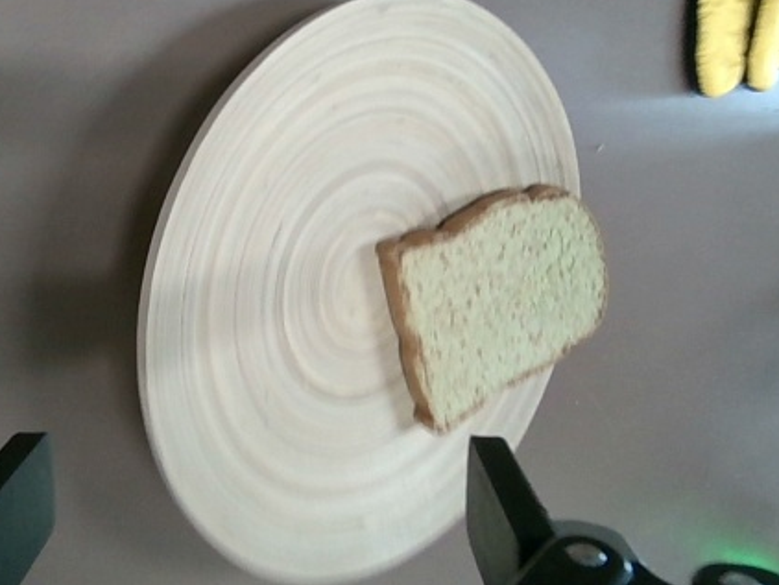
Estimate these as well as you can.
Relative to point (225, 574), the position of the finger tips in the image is higher.
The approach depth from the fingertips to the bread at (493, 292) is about 25.0 cm.
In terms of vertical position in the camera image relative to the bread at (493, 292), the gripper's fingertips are further down.
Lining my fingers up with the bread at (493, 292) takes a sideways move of 11.9 cm right.
